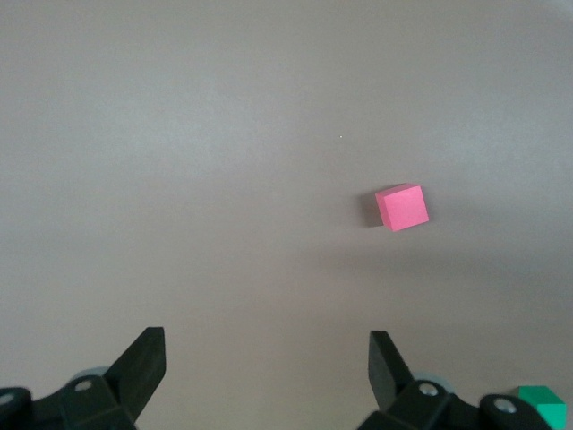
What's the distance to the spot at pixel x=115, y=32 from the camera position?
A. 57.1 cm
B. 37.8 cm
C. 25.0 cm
A
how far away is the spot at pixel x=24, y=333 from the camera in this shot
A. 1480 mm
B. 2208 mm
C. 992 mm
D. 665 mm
D
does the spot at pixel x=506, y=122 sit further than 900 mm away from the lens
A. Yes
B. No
B
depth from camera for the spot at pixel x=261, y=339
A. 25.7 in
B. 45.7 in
A
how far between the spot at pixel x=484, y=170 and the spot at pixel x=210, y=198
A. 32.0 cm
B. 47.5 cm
B
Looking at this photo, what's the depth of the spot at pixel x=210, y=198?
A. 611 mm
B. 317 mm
A
